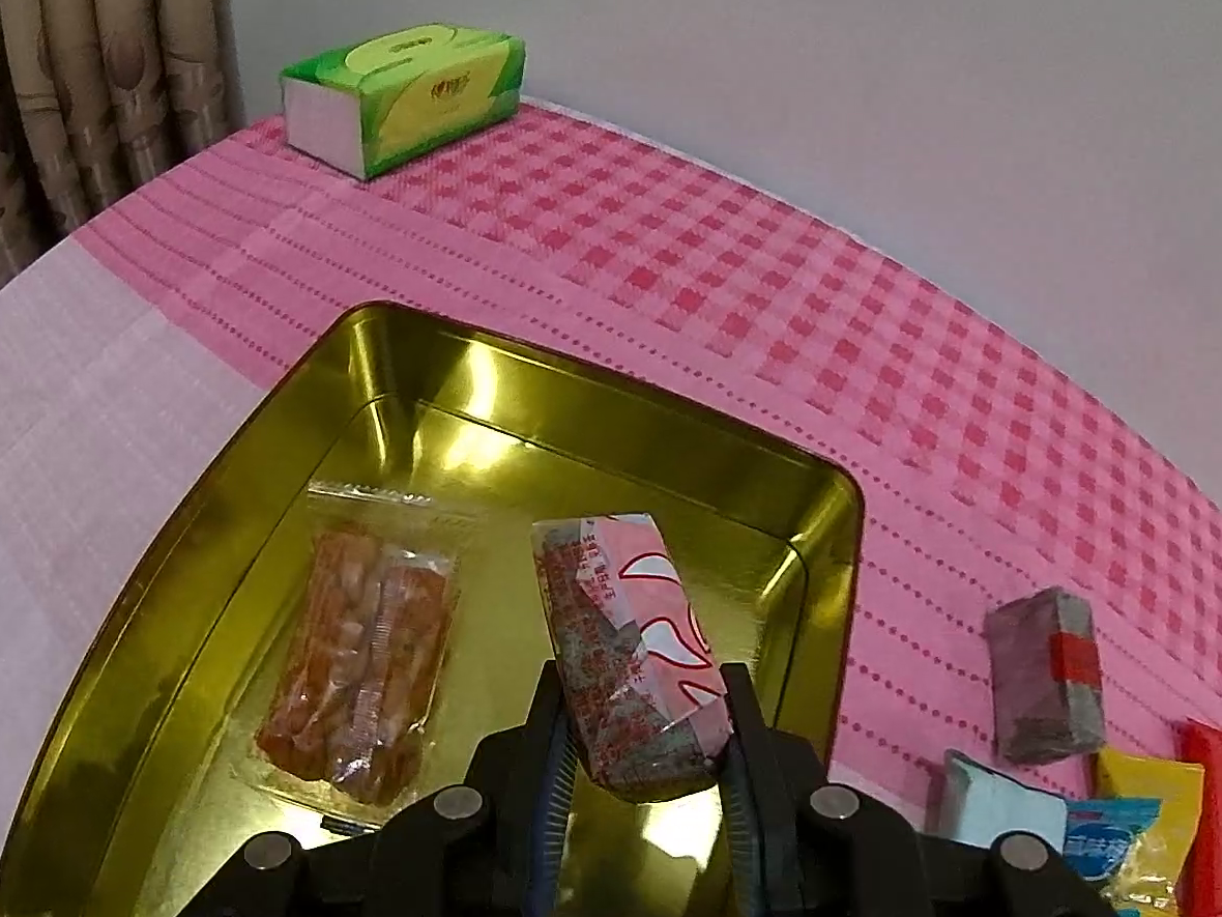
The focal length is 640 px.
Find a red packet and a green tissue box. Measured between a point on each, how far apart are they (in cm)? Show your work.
Red packet: at (634, 658), depth ≈ 10.5 cm
Green tissue box: at (369, 107), depth ≈ 27.1 cm
Offset across the image ≈ 28.9 cm
Depth offset = 27.1 − 10.5 = 16.6 cm
Distance = √(offset across the image² + depth offset²) = √(28.9² + 16.6²) = 33.3 cm
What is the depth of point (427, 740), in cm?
16.9
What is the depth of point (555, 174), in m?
0.340
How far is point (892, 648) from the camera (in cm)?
21.4
